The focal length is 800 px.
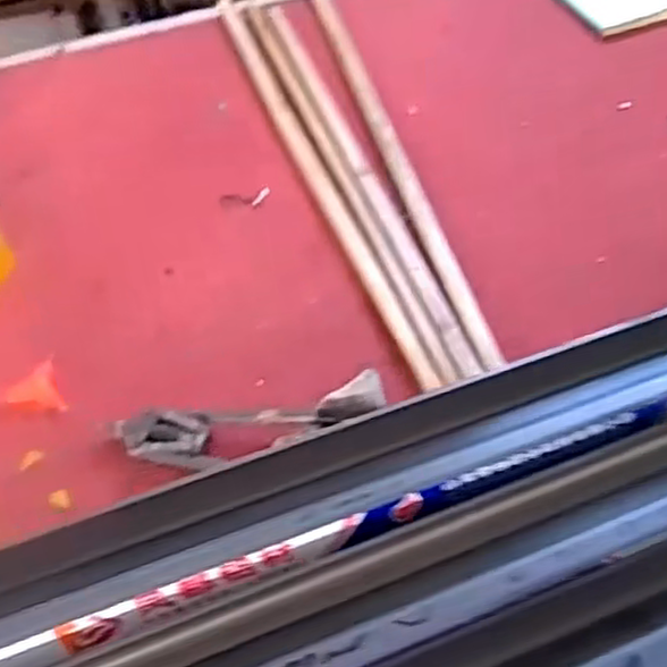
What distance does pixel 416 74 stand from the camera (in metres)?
1.480

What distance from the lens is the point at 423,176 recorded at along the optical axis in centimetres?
139.3

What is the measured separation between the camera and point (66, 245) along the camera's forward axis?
1.262 metres

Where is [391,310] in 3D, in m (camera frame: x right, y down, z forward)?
(0.079, -0.026, 1.074)

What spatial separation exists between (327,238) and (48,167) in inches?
19.47

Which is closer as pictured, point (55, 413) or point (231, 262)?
point (55, 413)

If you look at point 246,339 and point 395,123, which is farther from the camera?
point 395,123

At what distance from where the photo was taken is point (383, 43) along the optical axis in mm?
1562

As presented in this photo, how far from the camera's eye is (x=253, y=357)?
3.472ft

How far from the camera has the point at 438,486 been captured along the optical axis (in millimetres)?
445

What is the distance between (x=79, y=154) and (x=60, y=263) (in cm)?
26.4

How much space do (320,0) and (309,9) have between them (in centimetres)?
2.8

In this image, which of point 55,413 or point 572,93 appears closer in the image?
point 55,413

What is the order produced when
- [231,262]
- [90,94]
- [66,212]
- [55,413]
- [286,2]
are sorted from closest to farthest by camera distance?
[55,413] → [231,262] → [66,212] → [90,94] → [286,2]

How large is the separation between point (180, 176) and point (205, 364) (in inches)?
16.27

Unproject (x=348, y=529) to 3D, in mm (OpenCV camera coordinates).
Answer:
(8, 108, 435)

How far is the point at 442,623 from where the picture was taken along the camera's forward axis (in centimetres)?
39.7

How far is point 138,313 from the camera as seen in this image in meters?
1.134

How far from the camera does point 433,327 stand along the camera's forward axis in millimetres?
1037

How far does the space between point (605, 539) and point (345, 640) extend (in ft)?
0.489

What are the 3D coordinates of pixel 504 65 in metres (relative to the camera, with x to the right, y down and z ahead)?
(0.306, -0.457, 1.492)

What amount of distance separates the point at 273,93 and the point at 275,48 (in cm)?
14.4

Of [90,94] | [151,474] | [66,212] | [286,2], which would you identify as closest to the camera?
[151,474]
